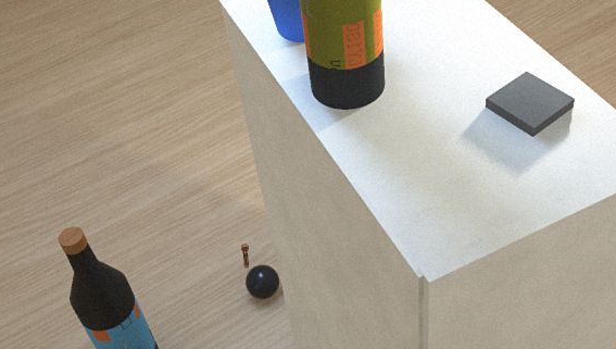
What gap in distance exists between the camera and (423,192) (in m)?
0.518

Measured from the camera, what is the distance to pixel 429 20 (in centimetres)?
65.7

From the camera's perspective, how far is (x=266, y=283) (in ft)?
3.830

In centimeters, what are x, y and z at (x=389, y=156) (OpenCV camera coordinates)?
(6.0, -1.3, 54.6)

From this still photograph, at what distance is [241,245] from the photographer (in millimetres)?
1269

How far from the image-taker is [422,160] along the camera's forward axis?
21.25 inches

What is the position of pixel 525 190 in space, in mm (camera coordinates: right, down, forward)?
(149, 11, 510)

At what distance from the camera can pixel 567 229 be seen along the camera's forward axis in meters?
0.502

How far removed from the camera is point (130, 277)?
126.1 cm

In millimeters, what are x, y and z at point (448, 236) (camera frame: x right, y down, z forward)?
(92, 41, 490)

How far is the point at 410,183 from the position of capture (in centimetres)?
52.6

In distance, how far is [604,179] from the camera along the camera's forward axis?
50.8cm
